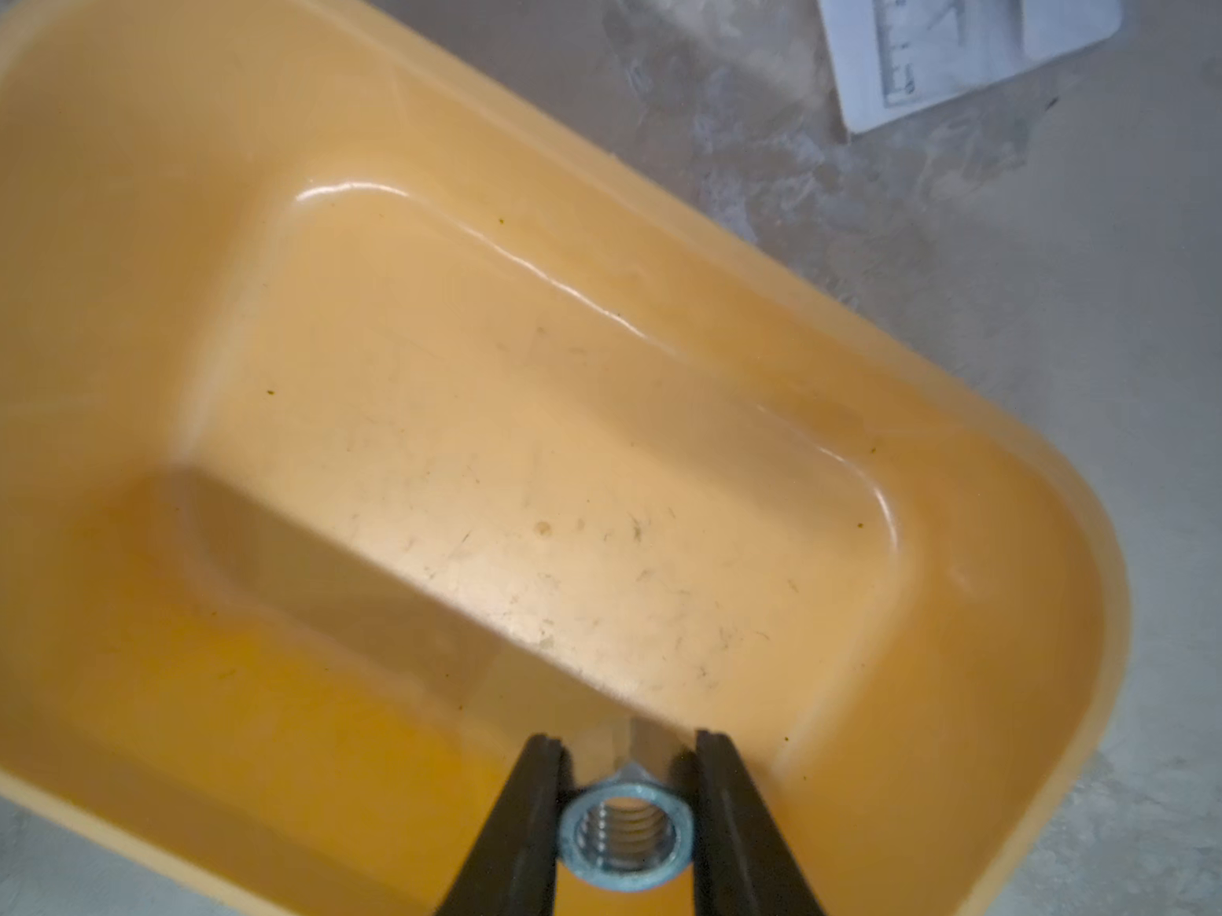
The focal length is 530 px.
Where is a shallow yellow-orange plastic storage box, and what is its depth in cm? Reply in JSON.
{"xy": [382, 457], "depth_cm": 16.6}
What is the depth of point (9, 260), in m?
0.107
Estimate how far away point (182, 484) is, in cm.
16.4
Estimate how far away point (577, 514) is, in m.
0.170
